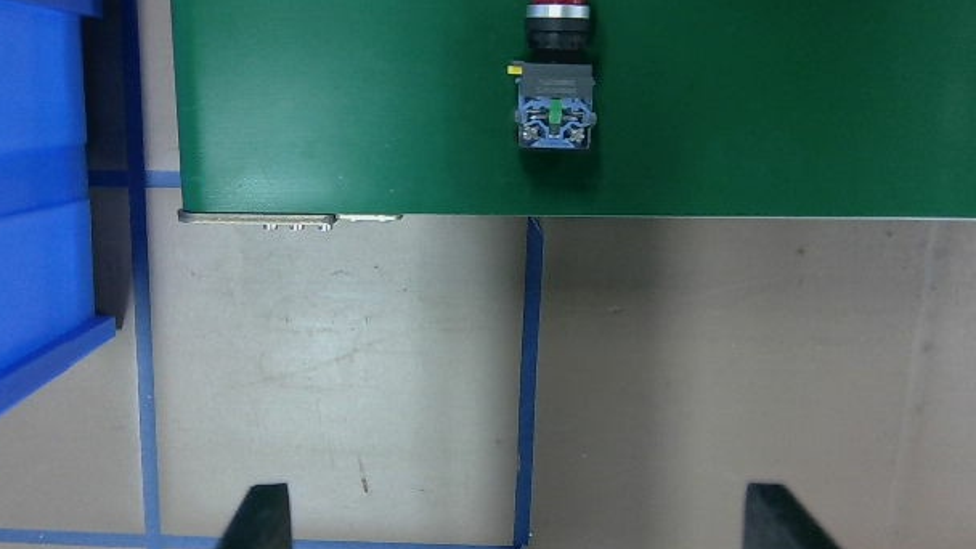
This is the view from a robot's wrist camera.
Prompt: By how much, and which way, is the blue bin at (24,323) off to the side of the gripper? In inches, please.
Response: 9.5 inches to the left.

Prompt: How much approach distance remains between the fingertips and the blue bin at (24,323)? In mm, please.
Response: Approximately 218 millimeters.

